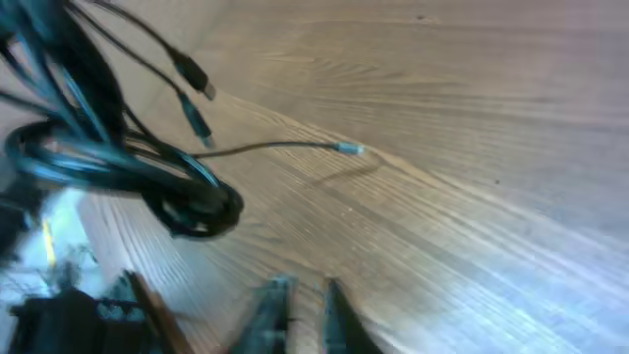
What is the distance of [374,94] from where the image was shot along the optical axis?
45.3 cm

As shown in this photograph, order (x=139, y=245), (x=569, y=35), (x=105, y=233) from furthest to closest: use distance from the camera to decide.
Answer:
1. (x=105, y=233)
2. (x=139, y=245)
3. (x=569, y=35)

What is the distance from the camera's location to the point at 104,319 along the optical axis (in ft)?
1.252

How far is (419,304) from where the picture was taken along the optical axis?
0.989ft

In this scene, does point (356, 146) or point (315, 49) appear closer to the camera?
point (356, 146)

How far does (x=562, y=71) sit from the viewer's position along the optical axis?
0.333 m

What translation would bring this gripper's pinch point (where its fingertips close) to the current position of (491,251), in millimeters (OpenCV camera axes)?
(166, 35, 196)

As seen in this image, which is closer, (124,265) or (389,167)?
(389,167)

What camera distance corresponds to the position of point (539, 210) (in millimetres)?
286

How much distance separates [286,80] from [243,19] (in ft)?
1.099

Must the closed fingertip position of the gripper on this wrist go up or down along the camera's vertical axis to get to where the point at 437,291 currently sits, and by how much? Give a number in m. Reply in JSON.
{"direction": "down", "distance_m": 0.074}

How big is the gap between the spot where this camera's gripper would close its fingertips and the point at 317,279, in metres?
0.285

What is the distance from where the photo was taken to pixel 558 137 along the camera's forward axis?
0.306 m

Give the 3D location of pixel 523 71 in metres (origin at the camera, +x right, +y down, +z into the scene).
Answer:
(0.238, -0.117, 0.355)

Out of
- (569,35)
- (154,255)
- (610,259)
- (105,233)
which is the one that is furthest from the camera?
(105,233)

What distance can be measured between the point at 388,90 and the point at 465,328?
304 mm

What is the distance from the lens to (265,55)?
65.9 cm

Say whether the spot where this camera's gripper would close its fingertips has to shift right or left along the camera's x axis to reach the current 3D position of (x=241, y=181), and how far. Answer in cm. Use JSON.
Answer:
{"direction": "left", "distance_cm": 11.3}

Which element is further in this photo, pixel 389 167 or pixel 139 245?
pixel 139 245

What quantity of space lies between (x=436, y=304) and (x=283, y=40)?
55.9 cm

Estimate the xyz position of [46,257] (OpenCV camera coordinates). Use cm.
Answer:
(-211.8, 65.2, 252.0)

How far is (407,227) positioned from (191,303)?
32.1 centimetres

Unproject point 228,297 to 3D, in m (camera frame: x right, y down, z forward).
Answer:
(-0.110, 0.162, 0.421)

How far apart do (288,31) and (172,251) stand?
18.81 inches

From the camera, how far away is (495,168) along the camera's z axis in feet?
1.058

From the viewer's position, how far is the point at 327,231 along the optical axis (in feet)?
1.279

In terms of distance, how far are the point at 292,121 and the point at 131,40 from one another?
54.6 centimetres
